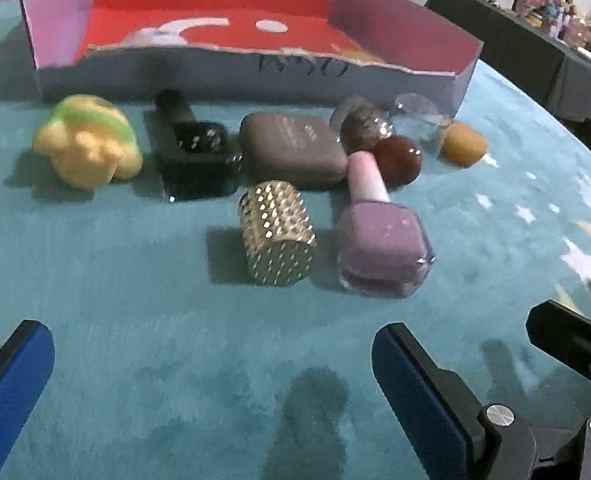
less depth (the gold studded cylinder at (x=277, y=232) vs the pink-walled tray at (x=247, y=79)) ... the gold studded cylinder
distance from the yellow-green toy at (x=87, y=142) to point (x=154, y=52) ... 3 in
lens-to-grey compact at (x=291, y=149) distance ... 7 in
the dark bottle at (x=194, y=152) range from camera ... 6 in
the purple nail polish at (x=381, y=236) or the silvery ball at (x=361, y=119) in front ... the purple nail polish
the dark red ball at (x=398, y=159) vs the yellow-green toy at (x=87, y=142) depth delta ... 3 in
